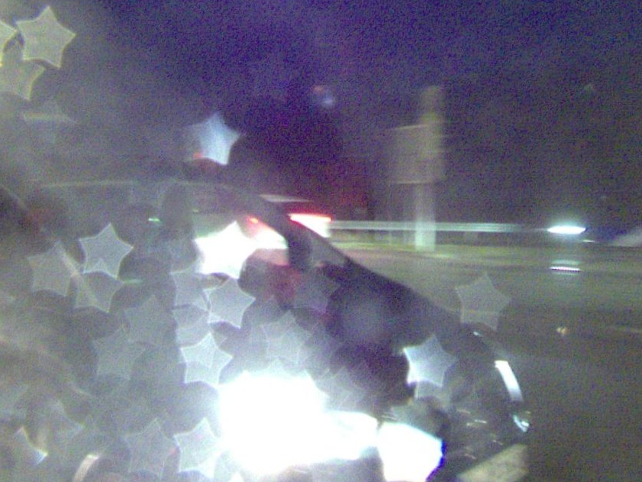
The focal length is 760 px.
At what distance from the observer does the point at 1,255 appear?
5658mm

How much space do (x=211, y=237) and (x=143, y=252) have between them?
0.50 meters

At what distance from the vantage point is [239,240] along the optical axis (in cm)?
461

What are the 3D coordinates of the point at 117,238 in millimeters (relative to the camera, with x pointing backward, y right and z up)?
(-4556, -1246, 15)

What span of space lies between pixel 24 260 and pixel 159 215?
1.80 metres

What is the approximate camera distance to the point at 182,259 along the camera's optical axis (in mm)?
4593

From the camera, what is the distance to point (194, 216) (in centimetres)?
453

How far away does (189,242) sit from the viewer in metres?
4.58

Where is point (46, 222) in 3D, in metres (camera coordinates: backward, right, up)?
(-4.89, -1.82, 0.12)

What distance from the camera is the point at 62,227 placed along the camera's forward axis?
15.9 feet

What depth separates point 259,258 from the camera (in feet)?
14.4

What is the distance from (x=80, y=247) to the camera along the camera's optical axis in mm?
4900

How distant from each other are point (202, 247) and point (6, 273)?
75.0 inches

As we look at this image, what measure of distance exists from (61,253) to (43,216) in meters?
0.28

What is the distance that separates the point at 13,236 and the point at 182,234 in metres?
1.98

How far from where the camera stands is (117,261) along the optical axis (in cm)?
434

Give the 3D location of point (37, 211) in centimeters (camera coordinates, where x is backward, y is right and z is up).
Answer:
(-478, -184, 18)
